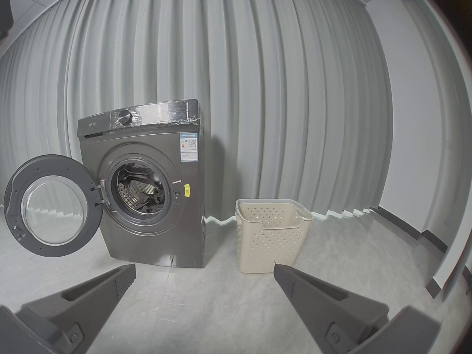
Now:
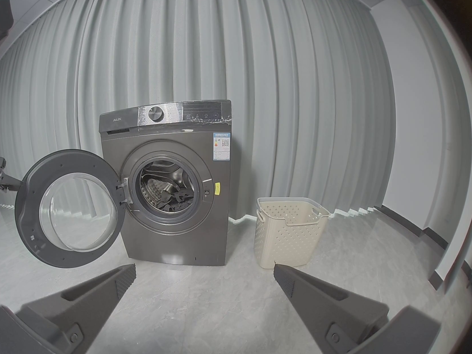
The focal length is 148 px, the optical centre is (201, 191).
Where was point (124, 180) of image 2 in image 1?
[101, 182]
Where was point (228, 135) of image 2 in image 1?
[195, 135]
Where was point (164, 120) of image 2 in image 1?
[132, 123]
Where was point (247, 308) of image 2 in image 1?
[219, 313]
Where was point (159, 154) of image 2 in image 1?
[131, 157]
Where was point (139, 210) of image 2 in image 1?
[116, 211]
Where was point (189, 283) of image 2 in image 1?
[165, 284]
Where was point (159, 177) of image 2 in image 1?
[141, 178]
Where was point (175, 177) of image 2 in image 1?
[156, 179]
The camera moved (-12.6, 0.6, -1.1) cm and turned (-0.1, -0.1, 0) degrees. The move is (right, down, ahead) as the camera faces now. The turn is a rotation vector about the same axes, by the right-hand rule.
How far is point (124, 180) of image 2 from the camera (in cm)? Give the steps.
In image 1: (101, 182)
Lens distortion: too large to triangulate
Depth: about 64.9 cm
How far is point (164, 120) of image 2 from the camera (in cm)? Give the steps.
In image 1: (132, 123)
Lens distortion: too large to triangulate
Depth: about 53.5 cm
